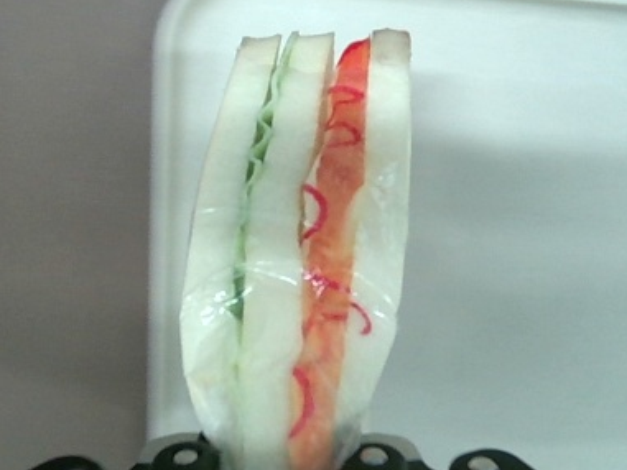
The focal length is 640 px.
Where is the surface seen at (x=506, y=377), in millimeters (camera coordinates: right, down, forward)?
(83, 61, 276)

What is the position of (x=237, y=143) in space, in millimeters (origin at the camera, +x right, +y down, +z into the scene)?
(-19, -23, 162)

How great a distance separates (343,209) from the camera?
148mm

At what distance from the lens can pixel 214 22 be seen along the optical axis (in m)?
0.241

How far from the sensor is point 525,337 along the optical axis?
0.270 metres

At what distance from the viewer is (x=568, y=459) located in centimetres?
28.5

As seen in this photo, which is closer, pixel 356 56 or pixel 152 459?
pixel 152 459

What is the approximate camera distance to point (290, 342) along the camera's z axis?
0.133 meters

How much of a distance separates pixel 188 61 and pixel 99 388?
0.153m

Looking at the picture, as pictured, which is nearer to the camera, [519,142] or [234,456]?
[234,456]

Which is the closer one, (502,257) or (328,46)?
(328,46)

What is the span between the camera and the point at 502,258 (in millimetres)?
261

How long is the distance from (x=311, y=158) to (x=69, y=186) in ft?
0.491

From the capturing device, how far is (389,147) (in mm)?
156

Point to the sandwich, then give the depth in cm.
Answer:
(303,293), 13.8 cm

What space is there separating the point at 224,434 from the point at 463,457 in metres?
0.047

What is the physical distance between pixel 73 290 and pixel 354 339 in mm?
184

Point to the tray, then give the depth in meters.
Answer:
[624, 211], 0.250 meters

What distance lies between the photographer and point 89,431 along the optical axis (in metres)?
0.301
